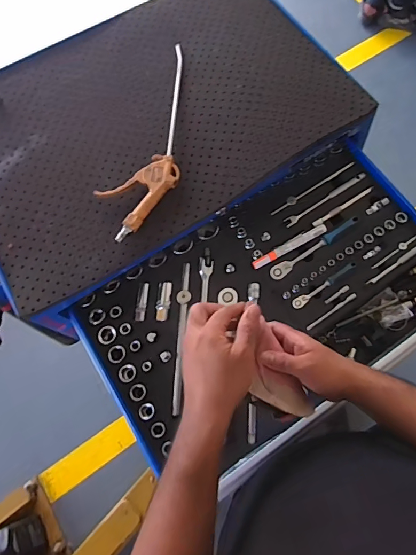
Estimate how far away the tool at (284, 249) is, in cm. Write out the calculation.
Edge pixels: (252, 266), (326, 226)
Actual size across the line of sight ~ 14.5 cm
Size in the image = sqrt((326 - 252)**2 + (266 - 226)**2) = 84 px
Focal length ~ 400 px
Distance = focal length * actual size / size in the image = 400 * 14.5 / 84 = 69.0 cm
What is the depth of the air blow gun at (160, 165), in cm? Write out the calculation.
Edge pixels: (180, 44), (96, 197)
Actual size across the line of sight ~ 29.3 cm
Size in the image = sqrt((180 - 96)**2 + (197 - 44)**2) = 175 px
Distance = focal length * actual size / size in the image = 400 * 29.3 / 175 = 67.0 cm
